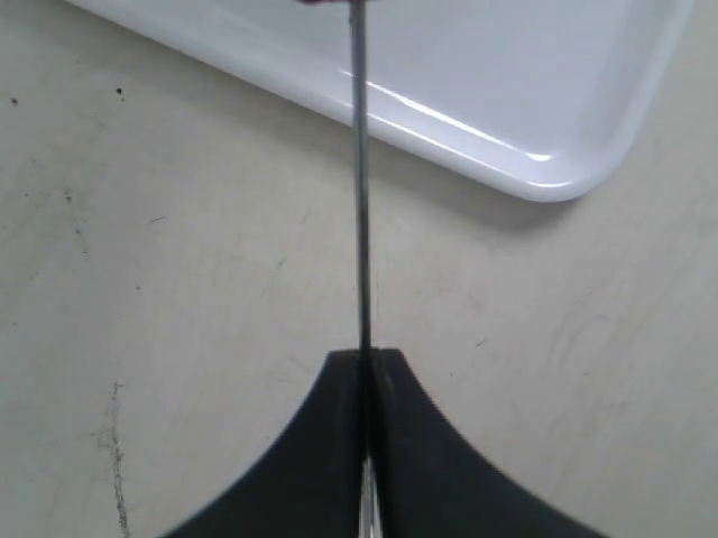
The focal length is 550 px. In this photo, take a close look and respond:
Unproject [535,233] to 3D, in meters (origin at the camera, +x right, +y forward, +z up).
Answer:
(0.068, 0.212, 0.004)

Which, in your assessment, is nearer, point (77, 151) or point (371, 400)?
point (371, 400)

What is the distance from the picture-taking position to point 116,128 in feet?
0.631

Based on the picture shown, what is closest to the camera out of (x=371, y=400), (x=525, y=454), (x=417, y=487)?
(x=417, y=487)

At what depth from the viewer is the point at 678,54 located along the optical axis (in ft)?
0.688

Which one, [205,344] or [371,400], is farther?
[205,344]

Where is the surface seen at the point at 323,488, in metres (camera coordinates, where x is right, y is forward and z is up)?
(-0.004, 0.068, -0.030)

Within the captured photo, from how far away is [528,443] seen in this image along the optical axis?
0.726 feet

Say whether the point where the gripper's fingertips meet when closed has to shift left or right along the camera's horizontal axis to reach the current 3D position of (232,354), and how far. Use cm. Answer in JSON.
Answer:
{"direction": "left", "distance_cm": 4.8}

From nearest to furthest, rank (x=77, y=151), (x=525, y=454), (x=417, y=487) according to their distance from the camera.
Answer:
(x=417, y=487)
(x=77, y=151)
(x=525, y=454)

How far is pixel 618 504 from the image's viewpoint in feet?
0.749

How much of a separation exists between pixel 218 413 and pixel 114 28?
0.141 meters

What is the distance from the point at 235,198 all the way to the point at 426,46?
88 millimetres

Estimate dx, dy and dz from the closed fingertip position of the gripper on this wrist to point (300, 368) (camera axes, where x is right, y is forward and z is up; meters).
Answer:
(-0.023, 0.089, -0.015)

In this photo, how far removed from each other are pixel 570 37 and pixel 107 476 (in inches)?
9.25

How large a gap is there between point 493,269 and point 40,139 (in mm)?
168

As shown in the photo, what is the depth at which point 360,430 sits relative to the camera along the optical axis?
97 mm

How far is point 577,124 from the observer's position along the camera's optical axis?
20.7 cm

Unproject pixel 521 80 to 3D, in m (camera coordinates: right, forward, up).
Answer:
(0.060, 0.204, 0.060)

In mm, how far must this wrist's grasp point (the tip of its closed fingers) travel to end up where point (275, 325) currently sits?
92

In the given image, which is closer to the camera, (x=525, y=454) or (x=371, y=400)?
(x=371, y=400)

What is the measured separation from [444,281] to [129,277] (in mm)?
115

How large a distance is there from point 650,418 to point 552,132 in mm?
122

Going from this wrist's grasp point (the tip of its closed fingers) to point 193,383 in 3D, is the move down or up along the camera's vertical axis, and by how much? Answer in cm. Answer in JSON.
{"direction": "down", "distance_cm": 2.0}

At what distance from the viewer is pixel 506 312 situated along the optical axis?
0.214 m

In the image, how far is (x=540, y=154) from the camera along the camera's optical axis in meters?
0.205

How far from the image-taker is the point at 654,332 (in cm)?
22.1
